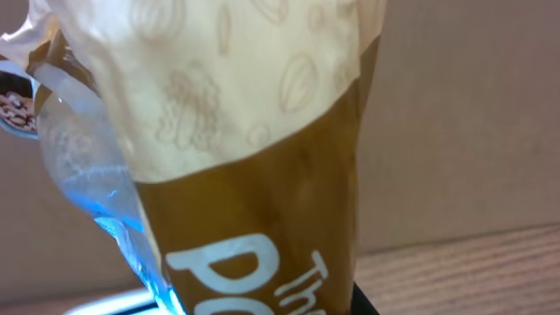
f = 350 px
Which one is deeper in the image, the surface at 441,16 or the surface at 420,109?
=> The surface at 420,109
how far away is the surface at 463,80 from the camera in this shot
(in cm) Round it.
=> Approximately 20 centimeters
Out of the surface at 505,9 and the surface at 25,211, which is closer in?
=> The surface at 505,9
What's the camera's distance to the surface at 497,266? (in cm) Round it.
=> Approximately 27 centimeters
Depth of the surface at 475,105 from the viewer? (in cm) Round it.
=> Approximately 22 centimeters
